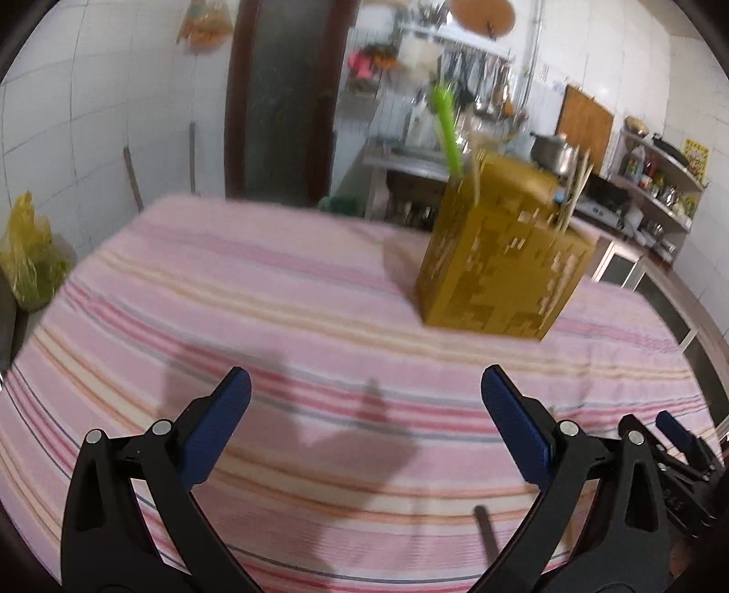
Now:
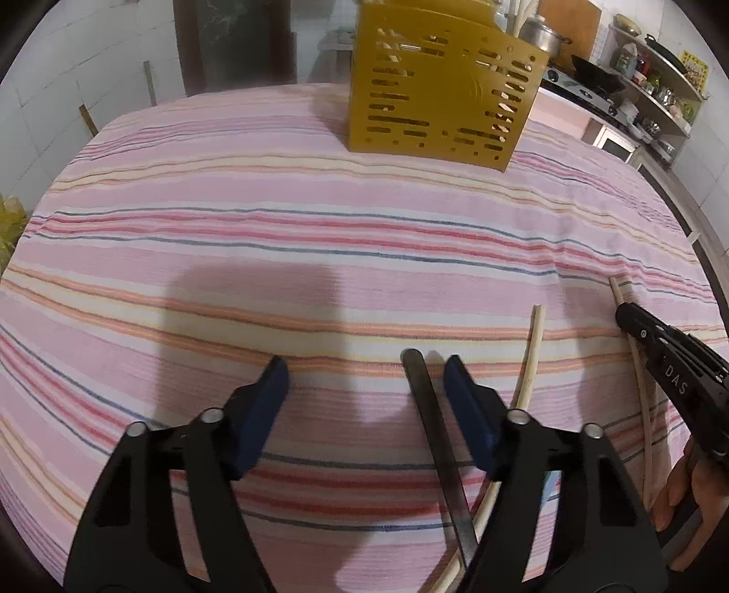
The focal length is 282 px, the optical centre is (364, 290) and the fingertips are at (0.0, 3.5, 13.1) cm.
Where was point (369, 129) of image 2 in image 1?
[446, 314]
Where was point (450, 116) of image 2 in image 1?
[511, 304]
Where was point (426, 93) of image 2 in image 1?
[498, 287]
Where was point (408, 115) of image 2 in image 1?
[479, 303]
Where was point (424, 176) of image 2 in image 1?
[485, 358]
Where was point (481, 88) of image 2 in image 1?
[540, 282]
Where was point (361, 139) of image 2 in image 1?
[437, 319]
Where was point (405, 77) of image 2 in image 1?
[486, 275]
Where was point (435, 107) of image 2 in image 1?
[502, 298]
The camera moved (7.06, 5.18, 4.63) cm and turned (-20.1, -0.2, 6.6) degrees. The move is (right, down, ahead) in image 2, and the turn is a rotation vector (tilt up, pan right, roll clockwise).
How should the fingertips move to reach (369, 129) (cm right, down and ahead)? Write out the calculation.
Match in image 1: (446, 314)
Lens distortion: noticeable, but triangulation still works here
With the camera's turn undone = (446, 314) rotated by (20.1, 0.2, -6.6) degrees = (447, 203)
Parallax in x = 447 - 369 = 78 px
Pixels from centre = 447 - 364 = 83 px
Depth = (focal length × move right - pixels from centre × move ahead) / parallax = (282 × 7.06 - 83 × 4.63) / 78 = (1990.92 - 384.29) / 78 = 1606.63 / 78 = 20.6 cm
Right of the camera ≈ 0.4 cm
Down from the camera ≈ -13.3 cm
Offset = (right, down, depth) - fingertips = (0.4, -13.3, 20.6) - (0.0, 3.5, 13.1) = (0.4, -16.8, 7.5) cm
If I closed now, would that point be between the fingertips? no
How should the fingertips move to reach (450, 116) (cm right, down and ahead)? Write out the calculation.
Match in image 1: (511, 304)
Lens distortion: too large to triangulate
Depth by eye ≈ 18.8 cm
Right of the camera ≈ 6.9 cm
Down from the camera ≈ -14.0 cm
Offset = (right, down, depth) - fingertips = (6.9, -14.0, 18.8) - (0.0, 3.5, 13.1) = (6.9, -17.5, 5.7) cm
If I closed now, would that point be between the fingertips? no
